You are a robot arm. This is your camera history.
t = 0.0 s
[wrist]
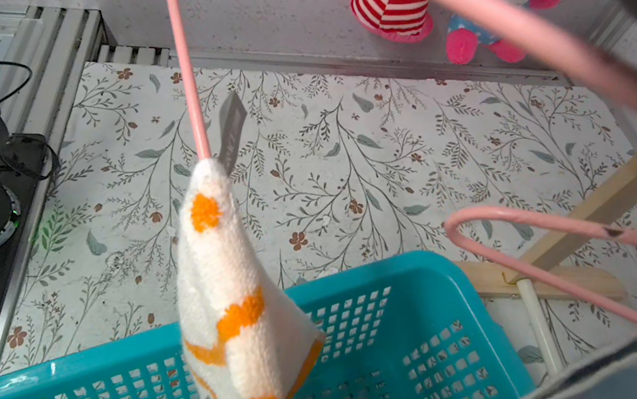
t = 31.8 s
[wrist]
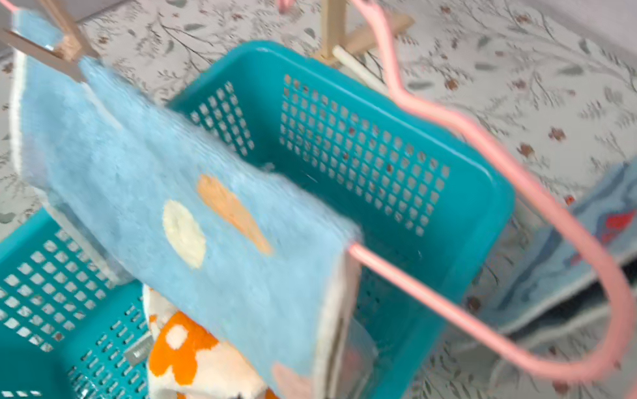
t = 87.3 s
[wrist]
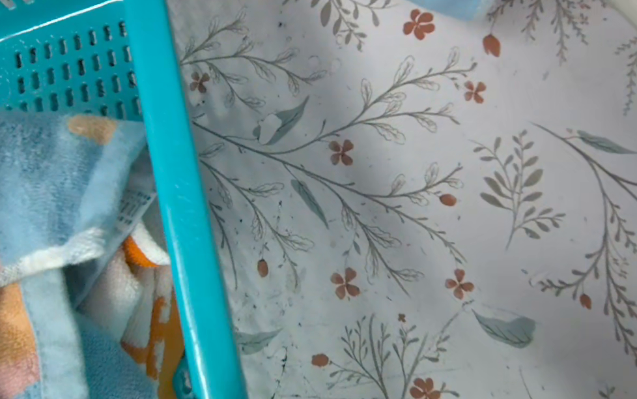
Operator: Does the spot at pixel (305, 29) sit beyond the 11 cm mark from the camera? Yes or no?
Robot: Yes.
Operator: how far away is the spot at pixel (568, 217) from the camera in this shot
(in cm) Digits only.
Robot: 22.6
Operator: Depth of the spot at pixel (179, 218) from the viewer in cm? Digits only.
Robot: 11.6
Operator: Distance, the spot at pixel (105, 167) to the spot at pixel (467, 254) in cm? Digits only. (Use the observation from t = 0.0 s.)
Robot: 38.8
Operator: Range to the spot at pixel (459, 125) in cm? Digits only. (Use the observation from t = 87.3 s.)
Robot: 23.3
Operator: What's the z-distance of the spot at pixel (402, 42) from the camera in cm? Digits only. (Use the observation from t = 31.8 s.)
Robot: 54.6
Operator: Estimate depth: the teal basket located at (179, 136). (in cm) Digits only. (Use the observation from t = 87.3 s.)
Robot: 12.0
